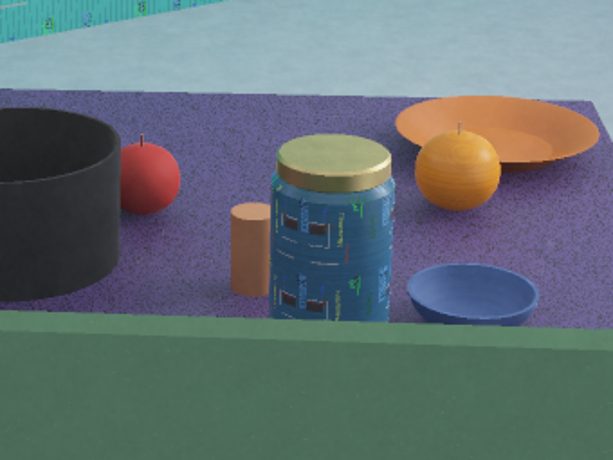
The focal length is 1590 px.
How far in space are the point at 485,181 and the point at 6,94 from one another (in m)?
0.542

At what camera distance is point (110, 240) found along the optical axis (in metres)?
1.200

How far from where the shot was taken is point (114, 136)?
1.220 m

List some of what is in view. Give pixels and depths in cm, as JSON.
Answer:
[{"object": "cylinder", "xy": [249, 249], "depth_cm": 116.4}, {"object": "jar", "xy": [330, 230], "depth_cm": 100.9}, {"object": "pot", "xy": [6, 219], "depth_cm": 112.9}, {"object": "plate", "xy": [505, 125], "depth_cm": 152.7}]

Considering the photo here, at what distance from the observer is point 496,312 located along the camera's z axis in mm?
1158

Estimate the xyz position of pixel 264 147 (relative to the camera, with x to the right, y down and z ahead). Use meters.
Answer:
(-0.039, -0.077, 1.474)

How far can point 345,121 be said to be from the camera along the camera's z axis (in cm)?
154.5

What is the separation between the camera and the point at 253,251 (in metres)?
1.165

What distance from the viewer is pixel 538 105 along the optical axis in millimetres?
1536

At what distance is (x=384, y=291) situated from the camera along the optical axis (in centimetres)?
105.1

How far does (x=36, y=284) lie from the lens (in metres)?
1.157

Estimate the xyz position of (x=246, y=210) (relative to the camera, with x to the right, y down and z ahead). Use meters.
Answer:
(-0.045, -0.015, 1.172)
